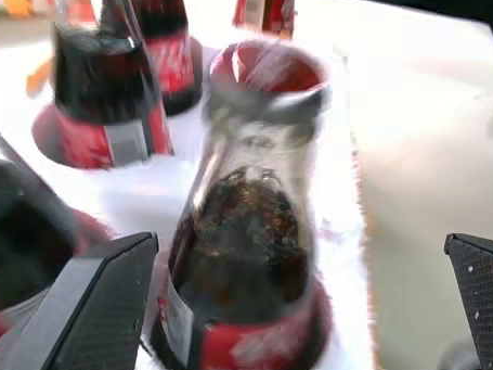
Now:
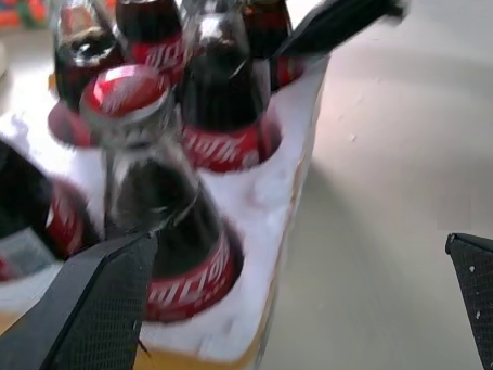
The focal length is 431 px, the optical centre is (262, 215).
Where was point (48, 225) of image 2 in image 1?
hidden
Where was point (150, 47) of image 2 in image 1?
[152, 44]
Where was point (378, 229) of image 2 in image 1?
[396, 253]
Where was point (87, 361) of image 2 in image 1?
on the gripper
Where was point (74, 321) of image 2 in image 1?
on the gripper
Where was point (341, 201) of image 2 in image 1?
hidden
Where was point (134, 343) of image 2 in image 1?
on the gripper
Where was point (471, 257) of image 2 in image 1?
on the gripper
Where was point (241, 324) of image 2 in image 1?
out of view
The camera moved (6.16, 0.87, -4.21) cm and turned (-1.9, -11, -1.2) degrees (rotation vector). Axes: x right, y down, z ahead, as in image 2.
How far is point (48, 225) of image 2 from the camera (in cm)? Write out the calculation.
Same point in image 1: hidden, so can't triangulate
Depth by eye: about 18.6 cm
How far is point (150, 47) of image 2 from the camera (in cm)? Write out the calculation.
Same point in image 1: (152, 44)
Lens distortion: small
With the camera's turn undone = (152, 44) rotated by (1.9, 11, 1.2) degrees = (240, 31)
Shift in x = 240 - 150 = 90 px
Pixels from centre = 240 - 262 = -22 px
Depth = (focal length * move right - pixels from centre * move ahead) / shift = (431 * 6.16 - (-22) * (-4.21)) / 90 = (2654.96 - 92.62) / 90 = 2562.34 / 90 = 28.5 cm
